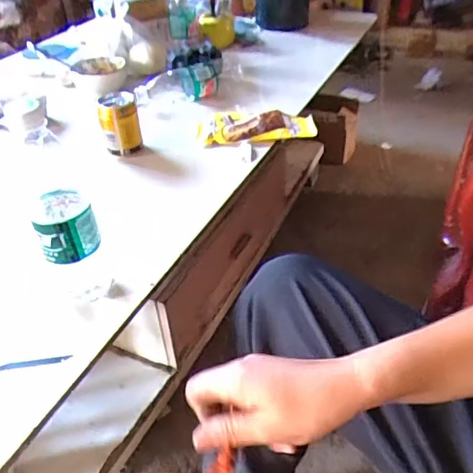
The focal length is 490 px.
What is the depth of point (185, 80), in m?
0.96
